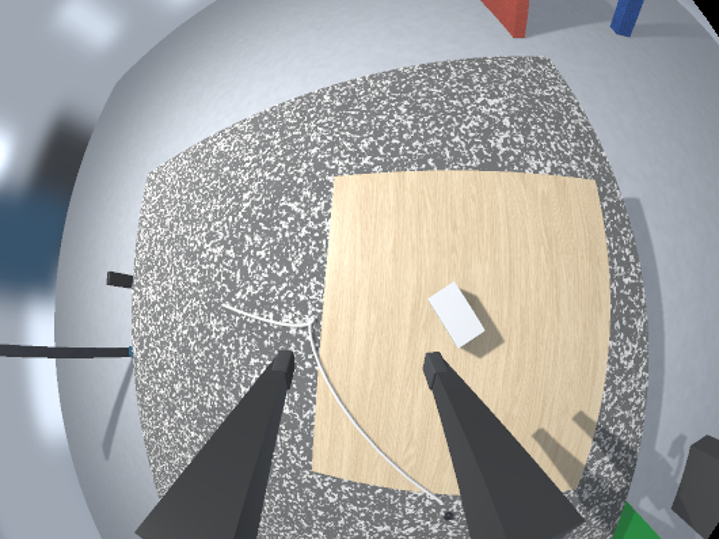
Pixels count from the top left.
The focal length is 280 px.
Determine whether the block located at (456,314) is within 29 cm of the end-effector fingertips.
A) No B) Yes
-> B)
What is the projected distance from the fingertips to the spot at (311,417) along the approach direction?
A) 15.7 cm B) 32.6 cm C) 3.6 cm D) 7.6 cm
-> A)
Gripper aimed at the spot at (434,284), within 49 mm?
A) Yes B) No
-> B)
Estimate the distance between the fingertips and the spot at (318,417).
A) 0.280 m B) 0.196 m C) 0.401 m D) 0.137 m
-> A)
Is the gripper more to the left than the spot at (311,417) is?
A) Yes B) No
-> B)
